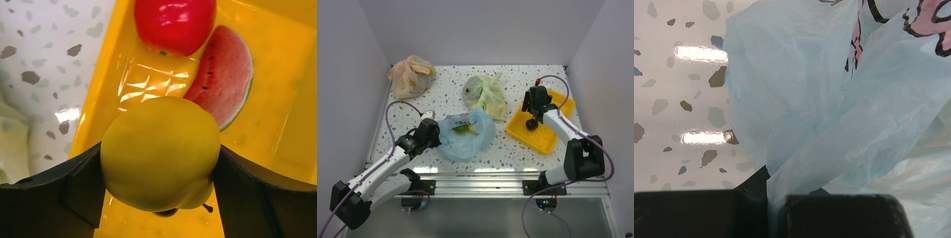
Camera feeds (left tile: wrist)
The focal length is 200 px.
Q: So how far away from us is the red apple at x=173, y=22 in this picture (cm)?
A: It's 17.0 cm away.
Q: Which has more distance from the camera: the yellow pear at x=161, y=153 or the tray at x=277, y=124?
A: I'd go with the tray.
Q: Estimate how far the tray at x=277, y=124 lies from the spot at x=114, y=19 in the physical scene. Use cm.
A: About 22.9 cm, straight-line.
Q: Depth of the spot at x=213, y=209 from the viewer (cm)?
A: Approximately 25.3 cm.
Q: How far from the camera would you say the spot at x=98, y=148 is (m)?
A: Looks like 0.122 m.
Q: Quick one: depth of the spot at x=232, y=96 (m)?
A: Maybe 0.205 m.
